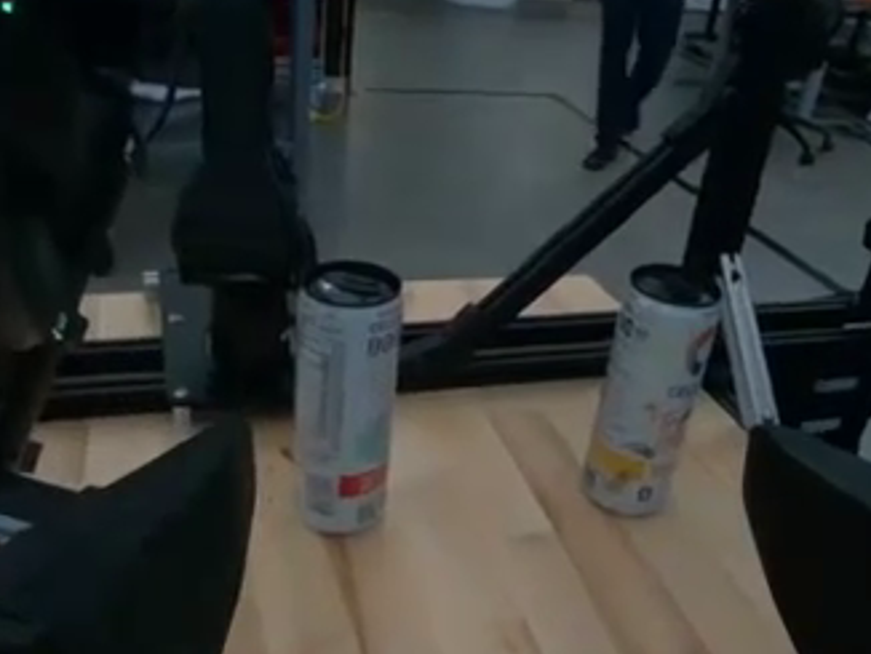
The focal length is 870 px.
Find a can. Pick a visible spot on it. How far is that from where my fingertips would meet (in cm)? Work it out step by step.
Where the fingertips would meet: at (524, 472), depth ≈ 11.0 cm
Can: at (671, 310), depth ≈ 49.2 cm
Ahead = object depth − fingertip depth = 49.2 − 11.0 = 38.2 cm
Right of the fingertips ≈ 11.9 cm
Down from the fingertips ≈ -2.5 cm
Total distance = √(ahead² + right² + down²) = √(38.2² + 11.9² + (-2.5)²) = 40.1 cm
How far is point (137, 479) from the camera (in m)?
0.085
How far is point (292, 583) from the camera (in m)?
0.483
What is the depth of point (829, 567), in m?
0.090
